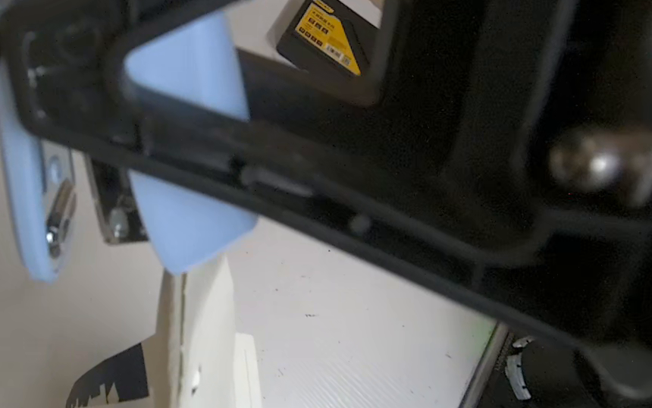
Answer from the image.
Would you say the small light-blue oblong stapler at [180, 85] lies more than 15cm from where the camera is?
no
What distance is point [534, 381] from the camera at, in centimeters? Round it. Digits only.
50
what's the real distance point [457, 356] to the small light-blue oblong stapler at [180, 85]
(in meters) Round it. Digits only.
0.47
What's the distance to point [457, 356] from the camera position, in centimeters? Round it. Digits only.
50
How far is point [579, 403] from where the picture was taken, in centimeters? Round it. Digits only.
47
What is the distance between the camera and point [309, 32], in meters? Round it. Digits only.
0.54
